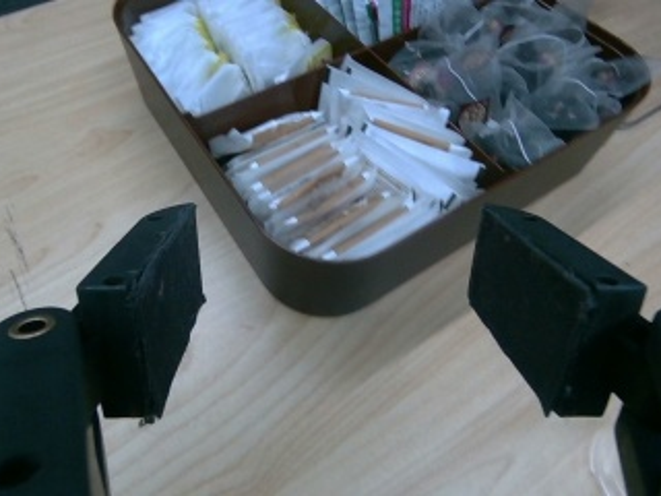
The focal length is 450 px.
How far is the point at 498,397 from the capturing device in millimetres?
229

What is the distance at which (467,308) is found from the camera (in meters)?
0.252

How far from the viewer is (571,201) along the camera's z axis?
295 millimetres

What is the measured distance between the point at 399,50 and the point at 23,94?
273 millimetres

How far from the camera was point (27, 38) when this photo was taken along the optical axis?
0.348 meters

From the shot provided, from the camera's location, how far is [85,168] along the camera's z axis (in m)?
0.286

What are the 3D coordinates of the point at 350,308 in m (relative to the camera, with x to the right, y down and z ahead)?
(0.010, 0.032, 0.240)

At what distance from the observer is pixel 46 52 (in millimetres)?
341

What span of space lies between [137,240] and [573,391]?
0.084m

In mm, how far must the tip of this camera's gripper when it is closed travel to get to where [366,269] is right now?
91

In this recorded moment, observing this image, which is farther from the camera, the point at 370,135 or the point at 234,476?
the point at 370,135

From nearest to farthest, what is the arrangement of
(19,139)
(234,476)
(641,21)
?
(234,476)
(19,139)
(641,21)

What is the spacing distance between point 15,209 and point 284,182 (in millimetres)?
177

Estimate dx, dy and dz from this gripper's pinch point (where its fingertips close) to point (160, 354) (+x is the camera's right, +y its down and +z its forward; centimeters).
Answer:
(-3.5, 1.8, -3.1)

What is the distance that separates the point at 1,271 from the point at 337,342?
0.196 m

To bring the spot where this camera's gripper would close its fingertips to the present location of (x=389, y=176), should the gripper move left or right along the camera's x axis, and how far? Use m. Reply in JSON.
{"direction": "right", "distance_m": 0.026}

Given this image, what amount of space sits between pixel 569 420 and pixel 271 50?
0.916ft

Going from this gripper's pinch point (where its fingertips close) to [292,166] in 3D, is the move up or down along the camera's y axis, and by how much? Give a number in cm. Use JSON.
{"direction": "up", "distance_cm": 4.4}

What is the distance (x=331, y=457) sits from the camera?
0.209m

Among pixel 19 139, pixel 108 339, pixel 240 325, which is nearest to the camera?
pixel 108 339

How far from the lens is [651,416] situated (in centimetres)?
6.9

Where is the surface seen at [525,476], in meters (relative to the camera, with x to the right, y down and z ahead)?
(0.090, 0.106, 0.212)

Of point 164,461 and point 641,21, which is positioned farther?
point 641,21

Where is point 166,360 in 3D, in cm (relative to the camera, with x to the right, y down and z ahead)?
(-3.1, 2.1, 8.3)

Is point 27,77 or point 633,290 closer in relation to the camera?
point 633,290

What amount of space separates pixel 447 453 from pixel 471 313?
7.5 cm

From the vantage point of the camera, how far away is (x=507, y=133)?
0.241m
